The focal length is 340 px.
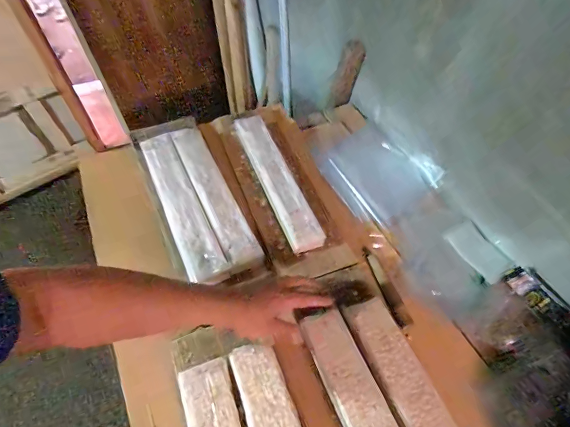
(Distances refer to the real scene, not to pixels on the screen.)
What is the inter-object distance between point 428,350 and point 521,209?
1.034 ft

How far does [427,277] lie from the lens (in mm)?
646

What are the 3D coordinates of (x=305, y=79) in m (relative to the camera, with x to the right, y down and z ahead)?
(0.075, -0.503, 1.269)

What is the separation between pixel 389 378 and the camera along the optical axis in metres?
0.492

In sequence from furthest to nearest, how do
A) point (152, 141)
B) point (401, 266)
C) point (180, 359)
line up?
point (152, 141) → point (401, 266) → point (180, 359)

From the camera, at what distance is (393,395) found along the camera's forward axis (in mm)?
478

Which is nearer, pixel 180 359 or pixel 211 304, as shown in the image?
pixel 211 304

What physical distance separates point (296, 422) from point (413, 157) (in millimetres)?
617

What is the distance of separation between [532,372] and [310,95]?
42.94 inches

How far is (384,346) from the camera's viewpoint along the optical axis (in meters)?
0.519

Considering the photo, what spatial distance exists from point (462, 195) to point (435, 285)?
0.213 metres

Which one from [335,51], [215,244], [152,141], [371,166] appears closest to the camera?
[215,244]

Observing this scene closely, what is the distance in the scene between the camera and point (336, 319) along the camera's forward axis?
0.526 metres

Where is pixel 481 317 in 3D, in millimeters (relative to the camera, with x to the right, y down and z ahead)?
(349, 186, 605)

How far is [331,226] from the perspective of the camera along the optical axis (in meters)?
0.674

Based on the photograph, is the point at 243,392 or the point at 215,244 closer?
the point at 243,392

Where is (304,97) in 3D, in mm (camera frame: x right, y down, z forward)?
(75, -455, 1327)

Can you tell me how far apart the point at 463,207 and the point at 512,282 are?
0.171 meters

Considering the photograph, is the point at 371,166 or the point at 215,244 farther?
the point at 371,166

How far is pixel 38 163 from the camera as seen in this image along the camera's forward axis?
5.286 feet

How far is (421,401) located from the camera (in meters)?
0.473

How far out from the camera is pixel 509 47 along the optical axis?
59.4cm

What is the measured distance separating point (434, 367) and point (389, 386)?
14.6cm
